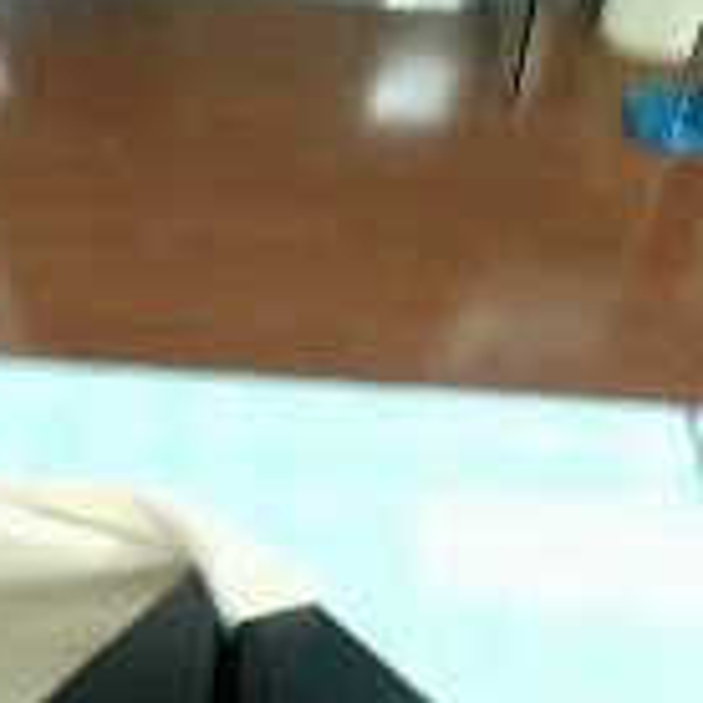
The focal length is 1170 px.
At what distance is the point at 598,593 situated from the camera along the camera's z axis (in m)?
0.804

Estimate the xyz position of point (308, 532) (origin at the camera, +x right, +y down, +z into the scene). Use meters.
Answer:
(-0.030, 0.126, 0.816)

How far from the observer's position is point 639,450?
2.956 feet

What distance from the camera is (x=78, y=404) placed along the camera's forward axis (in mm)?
883

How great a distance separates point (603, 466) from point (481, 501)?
10.3 centimetres

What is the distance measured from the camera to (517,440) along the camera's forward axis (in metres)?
0.898

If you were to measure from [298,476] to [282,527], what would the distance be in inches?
1.88

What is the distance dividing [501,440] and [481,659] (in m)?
0.192

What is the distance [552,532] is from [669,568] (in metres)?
0.079

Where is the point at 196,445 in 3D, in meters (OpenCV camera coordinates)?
(-0.116, 0.070, 0.865)

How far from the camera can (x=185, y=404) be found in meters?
0.893

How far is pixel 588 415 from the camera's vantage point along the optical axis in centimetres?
92.5

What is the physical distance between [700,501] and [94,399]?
0.453m

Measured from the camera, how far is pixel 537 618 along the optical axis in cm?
78.4

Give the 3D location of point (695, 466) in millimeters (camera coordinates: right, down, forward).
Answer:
(252, 85, 896)

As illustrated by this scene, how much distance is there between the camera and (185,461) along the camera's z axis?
0.853m

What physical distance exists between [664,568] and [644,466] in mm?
92

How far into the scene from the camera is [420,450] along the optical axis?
0.880 m
